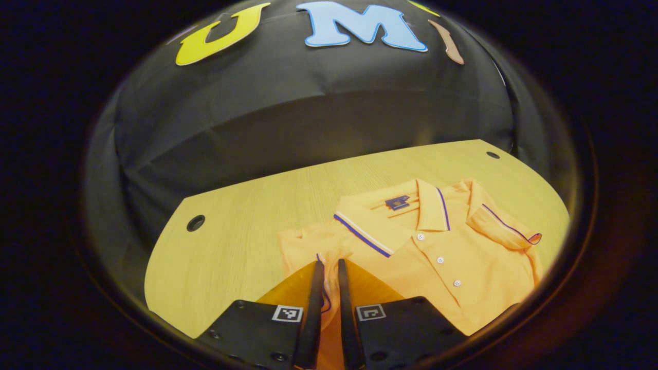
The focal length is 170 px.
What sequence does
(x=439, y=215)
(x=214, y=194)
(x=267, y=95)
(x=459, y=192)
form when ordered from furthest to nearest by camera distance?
(x=214, y=194) > (x=267, y=95) > (x=459, y=192) > (x=439, y=215)

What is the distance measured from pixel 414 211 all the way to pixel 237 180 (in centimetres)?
44.5

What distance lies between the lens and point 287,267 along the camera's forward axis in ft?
0.498

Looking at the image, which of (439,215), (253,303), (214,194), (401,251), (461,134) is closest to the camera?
(253,303)

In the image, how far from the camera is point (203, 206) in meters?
0.311

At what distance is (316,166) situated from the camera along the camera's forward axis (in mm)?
394

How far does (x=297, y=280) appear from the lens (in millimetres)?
98

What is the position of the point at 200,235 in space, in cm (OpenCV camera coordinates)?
(-24.3, 9.9, 22.9)

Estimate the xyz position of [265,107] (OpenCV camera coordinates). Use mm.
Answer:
(-153, -222, 327)

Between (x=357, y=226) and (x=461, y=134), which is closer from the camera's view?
(x=357, y=226)

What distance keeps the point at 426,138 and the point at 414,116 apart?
0.095 m

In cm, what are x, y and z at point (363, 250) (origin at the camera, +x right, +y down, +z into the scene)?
(3.8, 7.8, 17.0)

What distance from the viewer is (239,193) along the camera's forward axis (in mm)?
335

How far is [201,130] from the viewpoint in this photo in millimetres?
323

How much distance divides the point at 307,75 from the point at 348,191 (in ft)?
1.050

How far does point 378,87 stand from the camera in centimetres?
33.1

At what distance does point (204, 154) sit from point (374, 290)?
508mm

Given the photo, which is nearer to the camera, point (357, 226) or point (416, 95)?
point (357, 226)

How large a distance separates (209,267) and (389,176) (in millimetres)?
371

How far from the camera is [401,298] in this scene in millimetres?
69

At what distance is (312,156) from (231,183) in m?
0.258

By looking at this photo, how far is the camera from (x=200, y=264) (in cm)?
17.1

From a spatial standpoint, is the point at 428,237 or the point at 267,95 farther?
the point at 267,95
